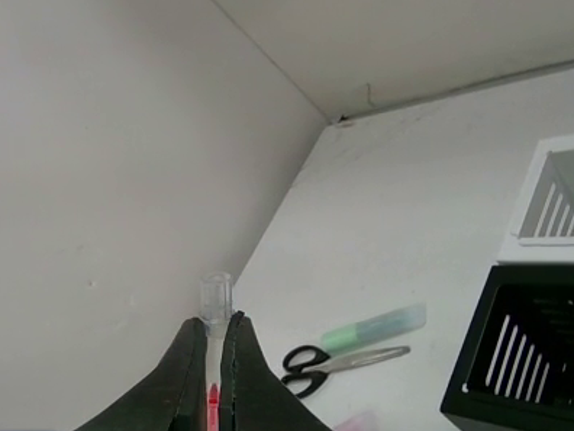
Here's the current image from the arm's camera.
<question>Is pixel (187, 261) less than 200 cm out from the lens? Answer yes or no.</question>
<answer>yes</answer>
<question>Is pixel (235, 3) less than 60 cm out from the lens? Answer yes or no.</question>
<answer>no</answer>
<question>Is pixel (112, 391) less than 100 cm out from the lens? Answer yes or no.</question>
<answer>yes</answer>
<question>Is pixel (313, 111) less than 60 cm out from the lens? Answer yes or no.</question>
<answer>no</answer>
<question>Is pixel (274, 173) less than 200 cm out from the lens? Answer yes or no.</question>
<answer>yes</answer>
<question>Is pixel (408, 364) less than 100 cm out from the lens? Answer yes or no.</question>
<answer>yes</answer>
